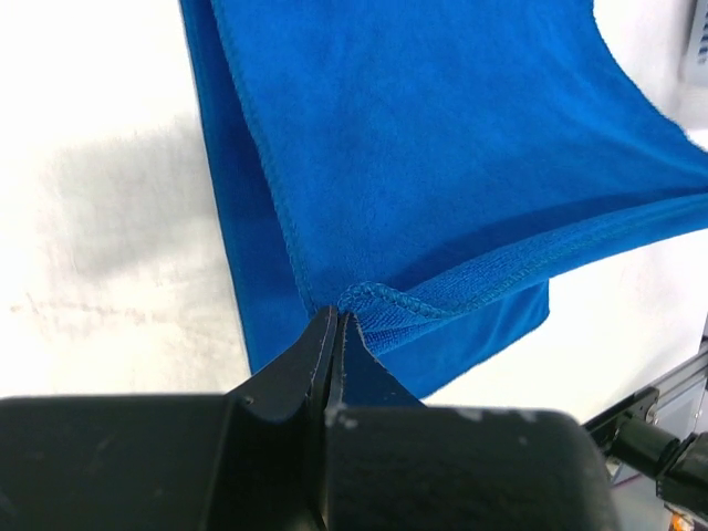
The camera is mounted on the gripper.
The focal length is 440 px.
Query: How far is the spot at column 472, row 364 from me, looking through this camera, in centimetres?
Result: 37.1
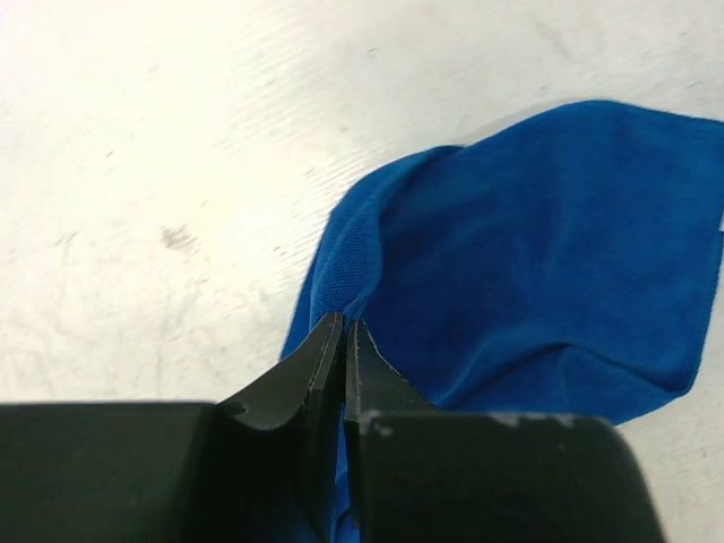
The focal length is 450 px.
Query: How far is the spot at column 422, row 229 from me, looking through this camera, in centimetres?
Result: 22.4
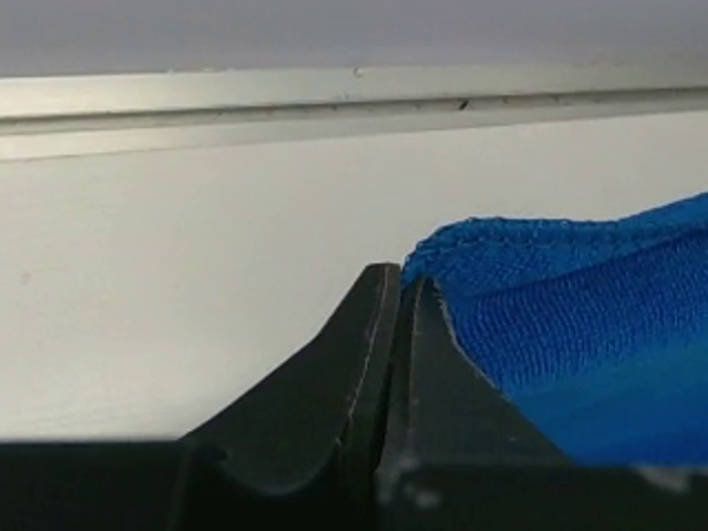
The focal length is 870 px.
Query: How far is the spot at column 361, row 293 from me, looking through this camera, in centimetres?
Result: 13.0
